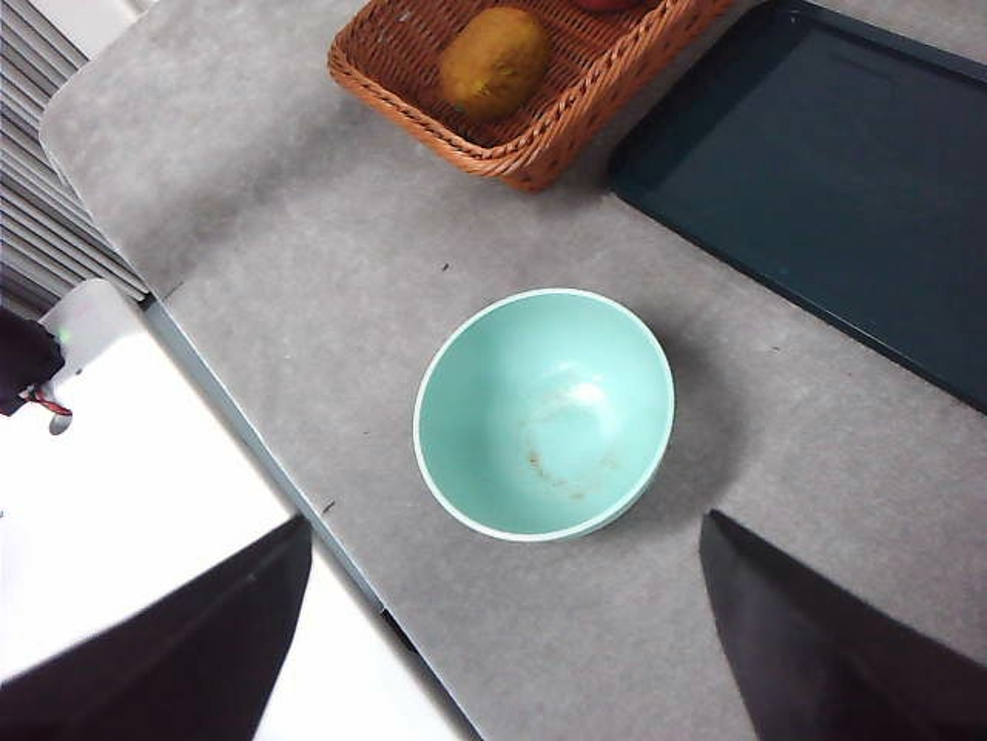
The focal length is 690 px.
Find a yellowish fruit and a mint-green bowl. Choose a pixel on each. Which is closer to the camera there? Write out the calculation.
Yellowish fruit: at (495, 60), depth ≈ 41.7 cm
Mint-green bowl: at (545, 412), depth ≈ 36.2 cm
Comparison: 36.2 < 41.7
Closer: mint-green bowl
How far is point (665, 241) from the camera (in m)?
0.385
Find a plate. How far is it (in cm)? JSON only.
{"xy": [818, 169], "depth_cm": 36.9}
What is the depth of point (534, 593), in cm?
32.9
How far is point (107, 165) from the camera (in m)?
0.582
